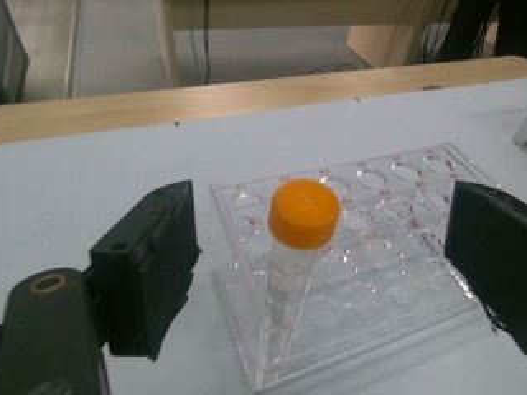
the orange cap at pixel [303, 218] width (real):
2.0 centimeters
